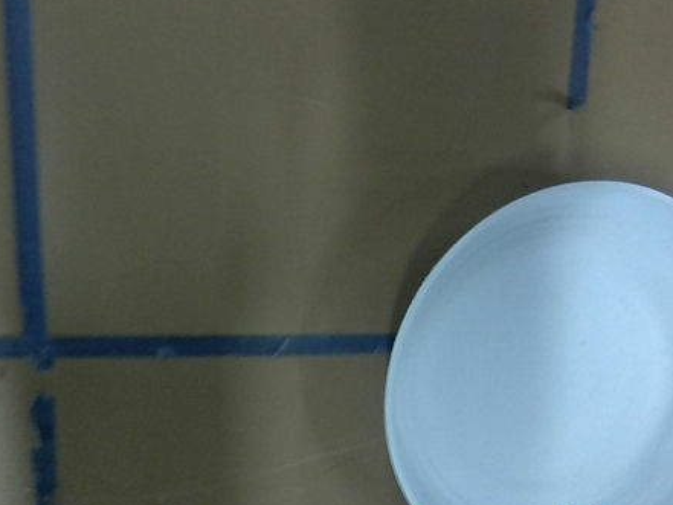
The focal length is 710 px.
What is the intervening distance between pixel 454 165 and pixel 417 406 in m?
0.119

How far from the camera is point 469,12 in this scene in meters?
0.330

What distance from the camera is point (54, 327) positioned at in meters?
0.315

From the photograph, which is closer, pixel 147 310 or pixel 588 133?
pixel 147 310

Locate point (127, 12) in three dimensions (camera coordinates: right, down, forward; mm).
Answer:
(-87, -99, 297)

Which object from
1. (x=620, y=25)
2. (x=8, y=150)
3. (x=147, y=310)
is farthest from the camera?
(x=620, y=25)

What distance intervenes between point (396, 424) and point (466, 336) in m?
0.057

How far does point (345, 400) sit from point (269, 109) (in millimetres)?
146

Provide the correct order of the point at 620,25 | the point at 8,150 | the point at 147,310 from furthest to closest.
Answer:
1. the point at 620,25
2. the point at 147,310
3. the point at 8,150

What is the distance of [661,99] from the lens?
0.360m

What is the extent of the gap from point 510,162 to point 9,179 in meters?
0.228

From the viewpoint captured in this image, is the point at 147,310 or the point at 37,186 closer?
the point at 37,186

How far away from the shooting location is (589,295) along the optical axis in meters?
0.368

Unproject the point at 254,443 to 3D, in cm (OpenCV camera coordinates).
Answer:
(-4.1, 9.4, 34.8)

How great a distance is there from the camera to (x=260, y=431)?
0.347 meters

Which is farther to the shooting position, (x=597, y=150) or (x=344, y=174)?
(x=597, y=150)

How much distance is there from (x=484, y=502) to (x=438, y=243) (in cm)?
14.0

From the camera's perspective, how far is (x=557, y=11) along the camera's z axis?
1.114ft

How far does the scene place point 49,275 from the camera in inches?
12.23

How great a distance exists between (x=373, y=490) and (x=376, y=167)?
0.548 ft

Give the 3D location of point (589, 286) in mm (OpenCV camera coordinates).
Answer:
(129, 17, 366)

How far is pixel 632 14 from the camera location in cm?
34.8

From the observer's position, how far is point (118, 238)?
31.4 centimetres
